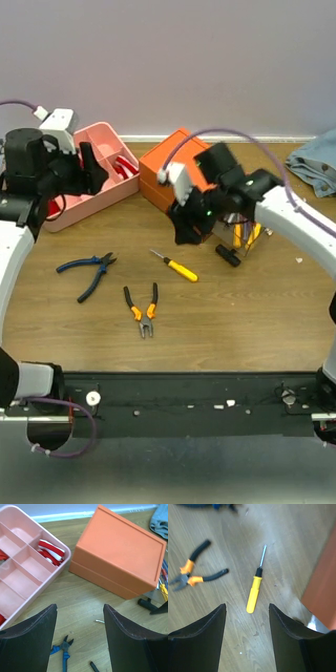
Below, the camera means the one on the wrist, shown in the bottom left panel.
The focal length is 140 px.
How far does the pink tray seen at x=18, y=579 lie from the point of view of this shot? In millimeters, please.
415
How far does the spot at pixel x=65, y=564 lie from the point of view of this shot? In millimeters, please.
403
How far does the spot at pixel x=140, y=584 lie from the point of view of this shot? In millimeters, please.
359
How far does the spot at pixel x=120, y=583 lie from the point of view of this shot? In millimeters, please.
397
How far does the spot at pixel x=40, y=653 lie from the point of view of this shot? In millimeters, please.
95
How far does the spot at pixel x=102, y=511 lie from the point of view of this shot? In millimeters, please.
384
